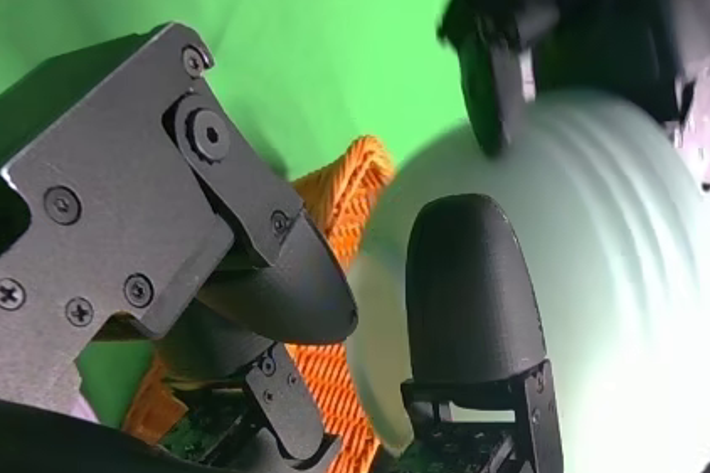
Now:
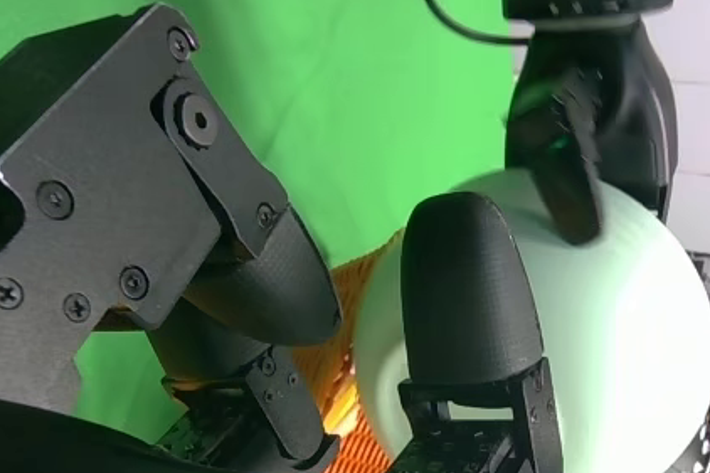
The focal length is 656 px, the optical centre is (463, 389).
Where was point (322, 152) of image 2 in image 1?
[272, 55]
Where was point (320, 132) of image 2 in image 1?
[269, 32]
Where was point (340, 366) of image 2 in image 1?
hidden
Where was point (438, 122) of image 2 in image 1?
[398, 28]
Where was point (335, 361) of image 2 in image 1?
hidden
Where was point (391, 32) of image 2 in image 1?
out of view
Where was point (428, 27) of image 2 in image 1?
out of view
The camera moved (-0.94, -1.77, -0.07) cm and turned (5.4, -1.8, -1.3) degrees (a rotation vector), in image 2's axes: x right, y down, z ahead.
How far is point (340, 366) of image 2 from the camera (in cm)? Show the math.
Same point in image 1: hidden, so can't triangulate
Depth: about 35.1 cm
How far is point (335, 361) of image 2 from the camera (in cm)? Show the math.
Same point in image 1: hidden, so can't triangulate
Depth: about 35.2 cm
